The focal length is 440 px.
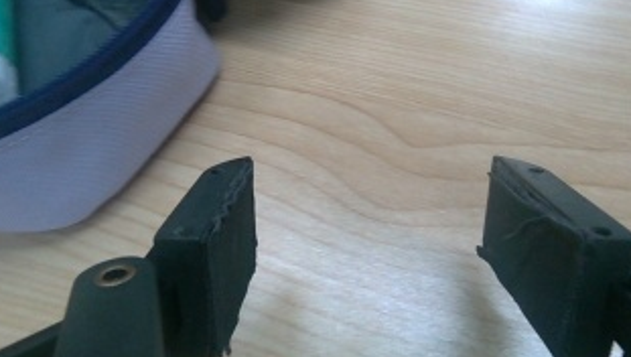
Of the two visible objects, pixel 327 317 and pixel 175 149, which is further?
pixel 175 149

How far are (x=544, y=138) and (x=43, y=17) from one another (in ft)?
0.681

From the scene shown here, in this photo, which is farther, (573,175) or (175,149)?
(175,149)

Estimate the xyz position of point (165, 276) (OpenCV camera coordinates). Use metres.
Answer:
(-0.023, 0.015, 0.070)

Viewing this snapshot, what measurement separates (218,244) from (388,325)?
60 mm

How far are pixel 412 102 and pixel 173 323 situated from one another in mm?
110

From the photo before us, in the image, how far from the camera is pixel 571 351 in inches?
2.76

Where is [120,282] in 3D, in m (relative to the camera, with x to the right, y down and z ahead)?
(-0.028, 0.015, 0.066)

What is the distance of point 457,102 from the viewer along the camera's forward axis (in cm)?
15.0

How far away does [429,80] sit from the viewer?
157mm

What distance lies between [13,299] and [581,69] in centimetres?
19.7

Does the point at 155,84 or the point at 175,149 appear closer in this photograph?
the point at 155,84

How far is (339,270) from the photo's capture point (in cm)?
12.3

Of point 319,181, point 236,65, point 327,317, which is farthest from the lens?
point 236,65

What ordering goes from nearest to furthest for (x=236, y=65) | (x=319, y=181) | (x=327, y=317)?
(x=327, y=317) < (x=319, y=181) < (x=236, y=65)

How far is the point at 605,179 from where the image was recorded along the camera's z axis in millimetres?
127

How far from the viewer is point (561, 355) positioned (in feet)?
0.233

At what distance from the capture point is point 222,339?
0.246ft

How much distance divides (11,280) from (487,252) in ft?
0.448

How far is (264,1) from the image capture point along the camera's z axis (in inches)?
7.64

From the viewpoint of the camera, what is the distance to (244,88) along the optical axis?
6.52 inches

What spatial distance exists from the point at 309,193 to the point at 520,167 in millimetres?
66

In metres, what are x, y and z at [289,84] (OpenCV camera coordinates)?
(-0.010, -0.035, 0.164)
